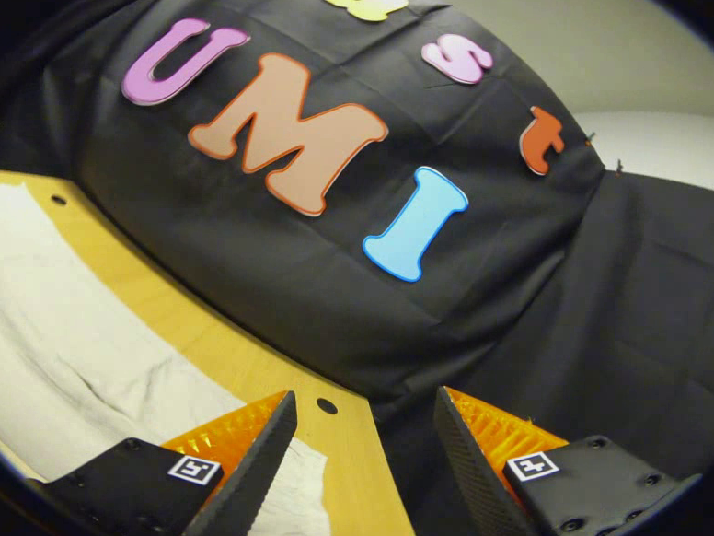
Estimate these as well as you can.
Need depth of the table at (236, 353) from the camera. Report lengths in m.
0.552 m.
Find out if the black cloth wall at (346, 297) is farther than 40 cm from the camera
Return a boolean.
True
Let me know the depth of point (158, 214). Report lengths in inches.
21.7 in.
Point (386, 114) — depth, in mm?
602 mm.
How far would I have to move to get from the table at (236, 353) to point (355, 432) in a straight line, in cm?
31.6 cm.
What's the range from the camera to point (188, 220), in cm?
56.7 cm.
